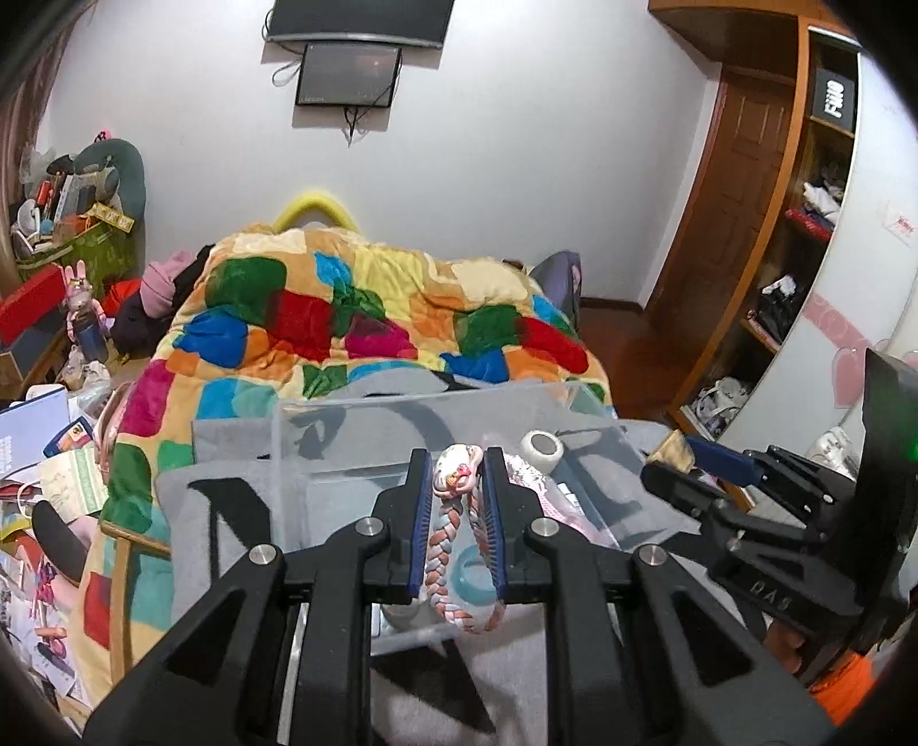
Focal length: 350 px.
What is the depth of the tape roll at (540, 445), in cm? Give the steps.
True span ~ 3.9 cm
Opposite edges: (524, 435), (559, 462)
Span in the image = sqrt((559 - 524)**2 + (462 - 435)**2) = 44 px
Distance = focal length * true span / span in the image = 350 * 3.9 / 44 = 31.0 cm
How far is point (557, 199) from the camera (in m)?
1.69
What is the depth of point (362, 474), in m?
0.27
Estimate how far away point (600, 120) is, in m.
1.41
